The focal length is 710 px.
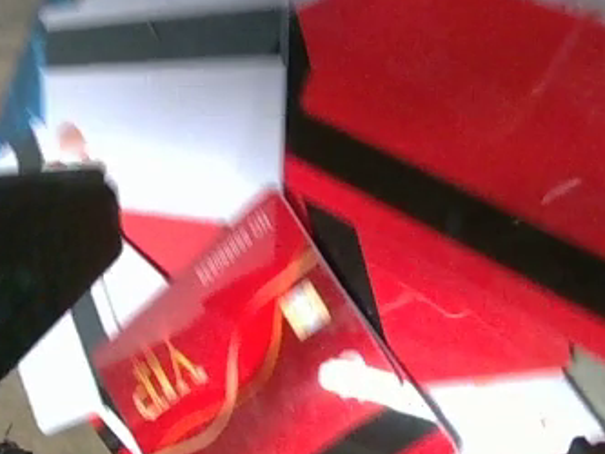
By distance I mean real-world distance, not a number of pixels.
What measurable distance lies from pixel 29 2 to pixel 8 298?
0.477ft

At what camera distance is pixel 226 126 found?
0.17 m

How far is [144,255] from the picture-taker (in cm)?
19.0

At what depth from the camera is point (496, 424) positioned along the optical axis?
0.462ft

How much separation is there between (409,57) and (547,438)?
0.258ft

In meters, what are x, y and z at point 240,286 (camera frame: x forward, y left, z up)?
(0.172, 0.015, -0.014)

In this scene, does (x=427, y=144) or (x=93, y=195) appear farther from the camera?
(x=427, y=144)

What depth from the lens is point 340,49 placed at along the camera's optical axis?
0.490 ft

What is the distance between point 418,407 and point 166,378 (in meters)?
0.07

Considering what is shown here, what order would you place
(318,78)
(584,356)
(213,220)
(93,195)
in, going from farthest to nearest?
(213,220) → (318,78) → (584,356) → (93,195)

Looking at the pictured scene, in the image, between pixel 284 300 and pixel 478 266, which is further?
pixel 284 300

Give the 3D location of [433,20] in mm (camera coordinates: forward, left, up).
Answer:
(137, -25, 40)

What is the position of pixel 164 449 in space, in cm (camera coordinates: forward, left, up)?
(19.6, 3.8, -6.2)

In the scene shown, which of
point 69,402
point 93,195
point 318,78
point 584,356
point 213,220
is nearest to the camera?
point 93,195

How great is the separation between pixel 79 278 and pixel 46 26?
0.428 feet

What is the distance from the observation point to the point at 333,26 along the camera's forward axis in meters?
0.15

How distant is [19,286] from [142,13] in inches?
4.30

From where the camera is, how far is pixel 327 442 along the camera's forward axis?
16.4 centimetres

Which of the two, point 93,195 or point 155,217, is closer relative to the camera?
point 93,195

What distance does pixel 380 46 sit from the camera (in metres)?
0.14

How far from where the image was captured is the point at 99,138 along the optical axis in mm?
195

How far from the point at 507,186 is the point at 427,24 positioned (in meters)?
0.04

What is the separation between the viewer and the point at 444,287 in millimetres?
143
